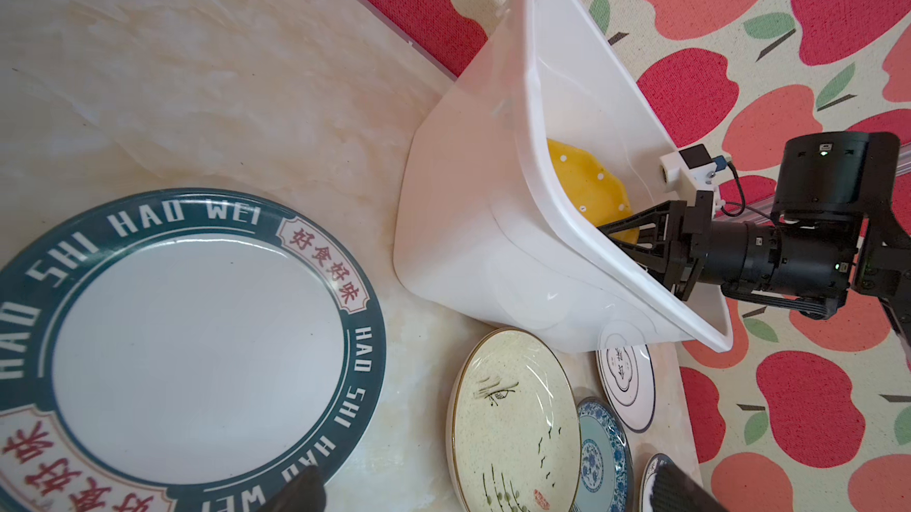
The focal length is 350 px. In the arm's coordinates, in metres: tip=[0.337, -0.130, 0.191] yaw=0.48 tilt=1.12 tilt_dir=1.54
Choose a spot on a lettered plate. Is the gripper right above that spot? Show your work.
Lettered plate: at (192, 321)
Going straight down, the gripper lands at: (286, 467)
Offset right in the picture ≈ -0.064 m
Offset up in the picture ≈ 0.069 m
Picture right, in the arm's axes = (cos(yaw), sin(yaw)) = (cos(0.48), sin(0.48)) = (0.887, 0.462)
Picture up, in the arm's axes = (-sin(yaw), cos(yaw)) = (-0.462, 0.887)
Move = offset right × picture right + offset up × picture up = -0.064 × (0.887, 0.462) + 0.069 × (-0.462, 0.887) = (-0.089, 0.032) m
Target = tip + move = (0.337, -0.130) + (-0.089, 0.032) = (0.248, -0.098) m
Distance to move = √((-0.089)² + 0.032²) = 0.095 m
Lined up (within 0.02 m)? 0.095 ≥ 0.02, so no
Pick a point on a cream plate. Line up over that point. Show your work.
Cream plate: at (513, 431)
Going straight down, the gripper lands at: (286, 467)
Offset right in the picture ≈ 0.199 m
Offset up in the picture ≈ 0.024 m
Picture right, in the arm's axes = (cos(yaw), sin(yaw)) = (cos(0.48), sin(0.48)) = (0.887, 0.462)
Picture up, in the arm's axes = (-sin(yaw), cos(yaw)) = (-0.462, 0.887)
Move = offset right × picture right + offset up × picture up = 0.199 × (0.887, 0.462) + 0.024 × (-0.462, 0.887) = (0.165, 0.113) m
Target = tip + move = (0.337, -0.130) + (0.165, 0.113) = (0.502, -0.017) m
Distance to move = √(0.165² + 0.113²) = 0.200 m
Lined up before moving (within 0.02 m)? 0.200 ≥ 0.02, so no
